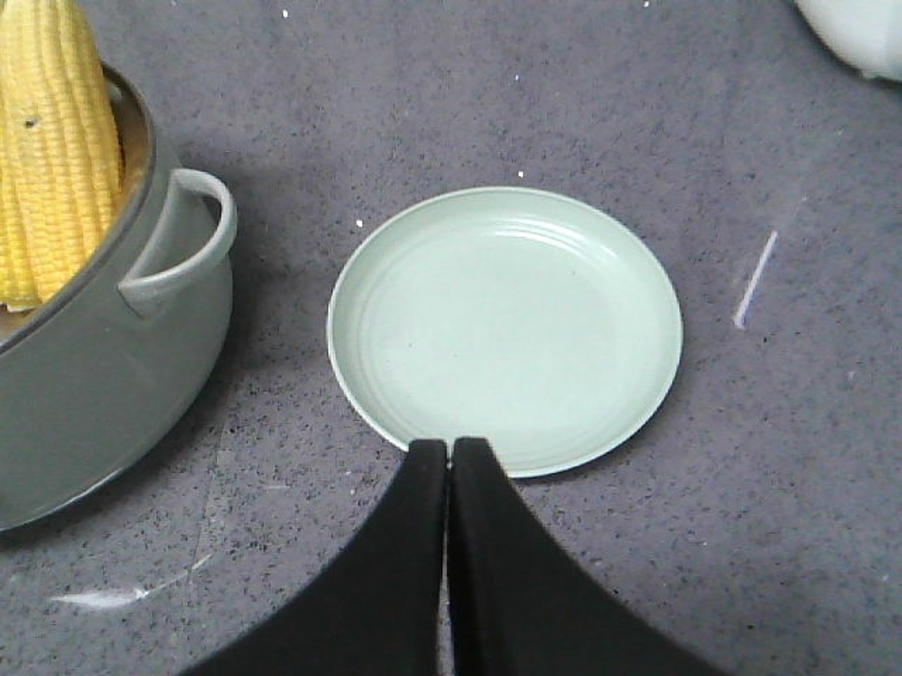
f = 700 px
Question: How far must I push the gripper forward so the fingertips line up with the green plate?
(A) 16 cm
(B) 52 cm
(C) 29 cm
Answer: C

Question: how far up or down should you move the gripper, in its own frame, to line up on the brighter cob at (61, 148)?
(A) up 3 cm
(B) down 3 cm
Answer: A

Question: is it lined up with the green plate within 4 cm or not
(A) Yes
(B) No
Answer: B

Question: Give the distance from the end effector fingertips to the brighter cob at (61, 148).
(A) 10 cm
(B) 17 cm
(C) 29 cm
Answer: C

